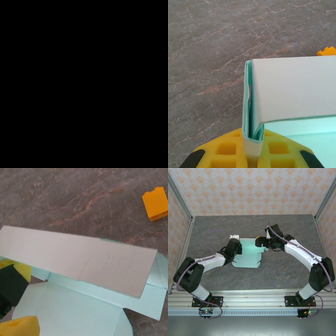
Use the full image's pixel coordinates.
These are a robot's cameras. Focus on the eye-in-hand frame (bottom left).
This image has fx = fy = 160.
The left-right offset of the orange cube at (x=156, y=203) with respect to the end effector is 0.075 m right.
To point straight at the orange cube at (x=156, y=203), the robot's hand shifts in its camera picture up.
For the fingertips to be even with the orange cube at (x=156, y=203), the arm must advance 0.175 m.
